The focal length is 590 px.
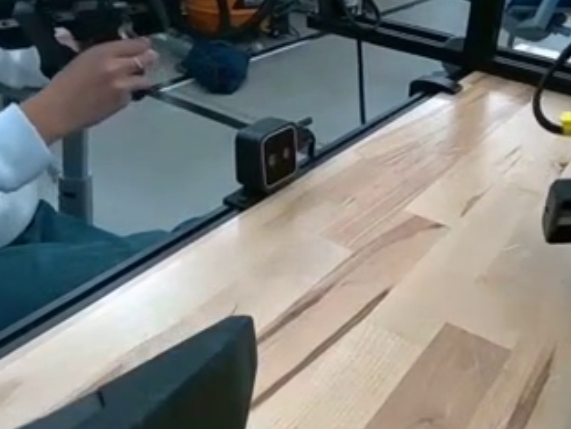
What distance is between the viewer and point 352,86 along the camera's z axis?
125.47 inches

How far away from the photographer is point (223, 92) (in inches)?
124.47

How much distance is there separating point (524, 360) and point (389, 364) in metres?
0.085

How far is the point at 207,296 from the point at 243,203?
0.120m

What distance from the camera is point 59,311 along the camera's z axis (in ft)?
1.300

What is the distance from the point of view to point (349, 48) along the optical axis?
3707 mm

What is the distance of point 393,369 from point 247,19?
11.241 ft

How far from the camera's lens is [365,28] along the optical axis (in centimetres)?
94.9

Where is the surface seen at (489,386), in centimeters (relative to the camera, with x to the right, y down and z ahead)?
(12.0, 10.0, 32.8)

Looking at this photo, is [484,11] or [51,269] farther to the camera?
[484,11]

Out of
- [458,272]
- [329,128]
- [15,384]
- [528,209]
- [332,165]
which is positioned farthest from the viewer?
[329,128]

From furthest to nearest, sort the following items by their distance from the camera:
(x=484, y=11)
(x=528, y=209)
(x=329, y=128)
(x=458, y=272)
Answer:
1. (x=329, y=128)
2. (x=484, y=11)
3. (x=528, y=209)
4. (x=458, y=272)

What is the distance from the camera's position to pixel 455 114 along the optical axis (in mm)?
684

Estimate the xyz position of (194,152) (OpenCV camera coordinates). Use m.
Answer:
(-0.358, -0.251, 2.541)

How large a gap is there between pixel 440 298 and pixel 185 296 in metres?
0.173

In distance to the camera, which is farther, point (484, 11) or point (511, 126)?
point (484, 11)

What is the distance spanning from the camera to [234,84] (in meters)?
3.201

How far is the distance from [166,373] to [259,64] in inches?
139.02

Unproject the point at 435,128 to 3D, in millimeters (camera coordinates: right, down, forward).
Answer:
(167, -95, 647)

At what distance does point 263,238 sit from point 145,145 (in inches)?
87.95

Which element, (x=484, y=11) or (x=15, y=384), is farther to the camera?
(x=484, y=11)

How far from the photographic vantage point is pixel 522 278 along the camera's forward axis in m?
0.415

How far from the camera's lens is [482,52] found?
82.3 centimetres
